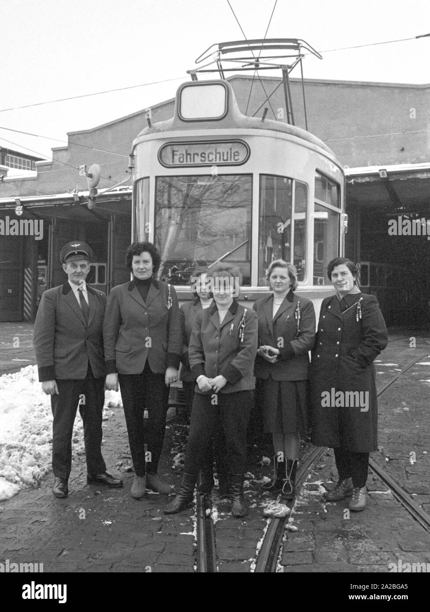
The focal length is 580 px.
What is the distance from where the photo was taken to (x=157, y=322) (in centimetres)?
447

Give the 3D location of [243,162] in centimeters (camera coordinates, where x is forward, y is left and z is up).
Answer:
(544, -27, 135)

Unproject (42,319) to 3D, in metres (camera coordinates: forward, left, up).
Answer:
(4.42, 1.32, -0.11)

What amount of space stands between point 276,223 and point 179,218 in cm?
94

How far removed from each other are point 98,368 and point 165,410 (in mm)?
629

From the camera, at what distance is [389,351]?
1459cm

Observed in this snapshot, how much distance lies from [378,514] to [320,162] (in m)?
3.66

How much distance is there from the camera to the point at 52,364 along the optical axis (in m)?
4.41

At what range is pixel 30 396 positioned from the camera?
7.53m

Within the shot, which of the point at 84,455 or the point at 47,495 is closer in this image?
the point at 47,495

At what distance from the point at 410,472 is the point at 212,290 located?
101 inches

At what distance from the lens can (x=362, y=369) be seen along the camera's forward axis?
418cm

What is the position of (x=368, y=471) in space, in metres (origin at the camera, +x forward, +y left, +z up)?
(5.28, -1.41, -1.51)

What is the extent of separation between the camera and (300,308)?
172 inches

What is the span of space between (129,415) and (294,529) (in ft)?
4.85

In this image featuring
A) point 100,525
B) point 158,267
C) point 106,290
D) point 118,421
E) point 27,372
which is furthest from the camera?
point 106,290

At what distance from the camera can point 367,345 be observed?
13.5 feet

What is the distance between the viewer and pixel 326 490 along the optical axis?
465 cm

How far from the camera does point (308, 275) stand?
5.96 metres

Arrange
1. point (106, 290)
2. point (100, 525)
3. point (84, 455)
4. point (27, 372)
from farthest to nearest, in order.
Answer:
1. point (106, 290)
2. point (27, 372)
3. point (84, 455)
4. point (100, 525)

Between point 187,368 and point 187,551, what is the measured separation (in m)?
1.57

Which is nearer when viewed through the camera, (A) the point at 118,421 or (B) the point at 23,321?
(A) the point at 118,421

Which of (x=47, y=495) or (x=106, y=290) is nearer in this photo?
(x=47, y=495)
